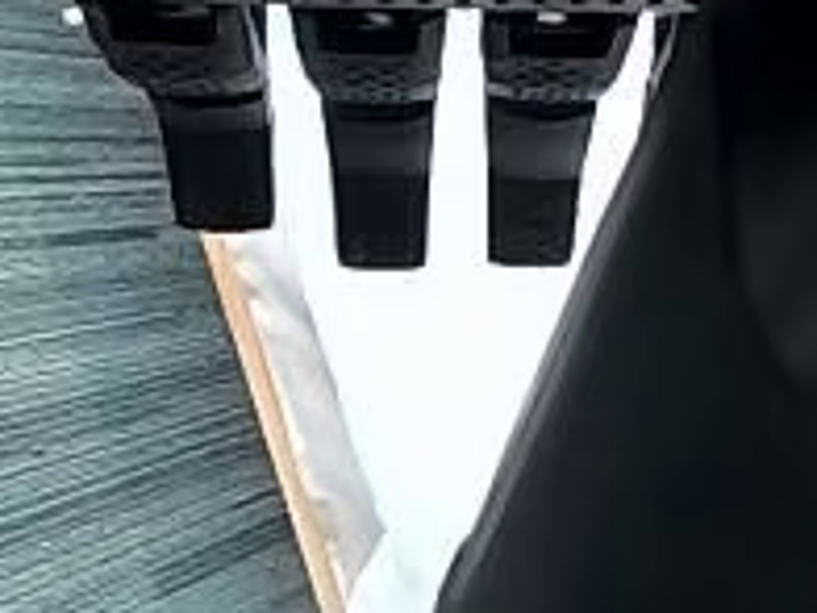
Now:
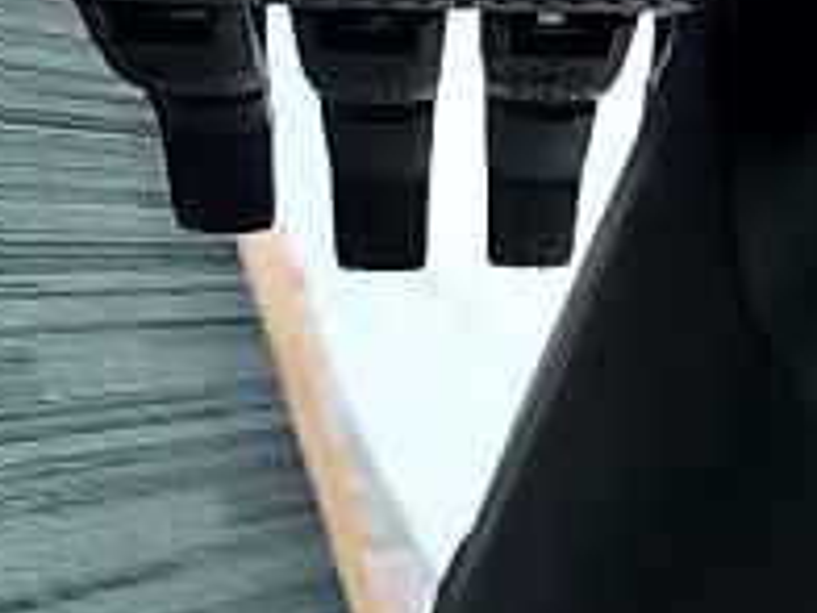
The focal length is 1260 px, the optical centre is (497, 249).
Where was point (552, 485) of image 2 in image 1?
on the gripper
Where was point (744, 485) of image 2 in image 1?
on the gripper
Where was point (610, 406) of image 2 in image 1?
on the gripper
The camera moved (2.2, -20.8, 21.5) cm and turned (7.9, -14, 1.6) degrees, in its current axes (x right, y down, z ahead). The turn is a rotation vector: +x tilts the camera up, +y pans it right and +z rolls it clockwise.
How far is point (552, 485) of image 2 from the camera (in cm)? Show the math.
Same point in image 1: it moves with the camera, so can't triangulate
Depth by eye ≈ 7.0 cm
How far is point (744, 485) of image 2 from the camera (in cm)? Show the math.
Same point in image 1: it moves with the camera, so can't triangulate
Depth by eye ≈ 6.2 cm
